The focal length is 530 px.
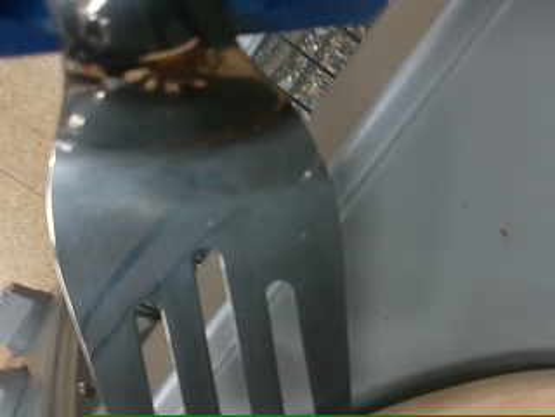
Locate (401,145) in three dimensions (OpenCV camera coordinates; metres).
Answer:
(0.028, -0.015, 0.131)

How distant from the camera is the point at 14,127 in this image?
14.05 inches

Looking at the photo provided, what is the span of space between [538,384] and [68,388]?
16.3cm

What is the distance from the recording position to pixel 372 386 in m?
0.153

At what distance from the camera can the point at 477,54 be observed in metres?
0.125

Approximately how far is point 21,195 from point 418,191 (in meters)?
0.323

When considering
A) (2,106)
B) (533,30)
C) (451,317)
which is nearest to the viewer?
(533,30)

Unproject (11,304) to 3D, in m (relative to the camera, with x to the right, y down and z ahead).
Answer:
(-0.141, 0.051, 0.274)

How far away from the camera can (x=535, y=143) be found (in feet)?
0.439

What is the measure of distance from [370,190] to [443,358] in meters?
0.056

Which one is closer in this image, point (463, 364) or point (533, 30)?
point (533, 30)

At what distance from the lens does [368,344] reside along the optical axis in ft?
0.487

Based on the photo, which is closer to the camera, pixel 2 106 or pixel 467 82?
pixel 467 82

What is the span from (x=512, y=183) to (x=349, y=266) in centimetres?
4.7

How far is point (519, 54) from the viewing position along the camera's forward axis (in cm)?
12.6

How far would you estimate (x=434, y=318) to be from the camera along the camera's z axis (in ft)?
0.484

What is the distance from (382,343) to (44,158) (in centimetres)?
29.9

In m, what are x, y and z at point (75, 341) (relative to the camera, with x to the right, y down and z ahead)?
(-0.087, 0.056, 0.221)

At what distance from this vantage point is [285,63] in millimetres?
292

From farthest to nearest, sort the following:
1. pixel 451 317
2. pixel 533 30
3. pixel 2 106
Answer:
pixel 2 106, pixel 451 317, pixel 533 30

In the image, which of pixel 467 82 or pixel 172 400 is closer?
pixel 467 82

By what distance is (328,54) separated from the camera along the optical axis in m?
0.294

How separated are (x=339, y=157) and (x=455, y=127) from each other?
2.9cm
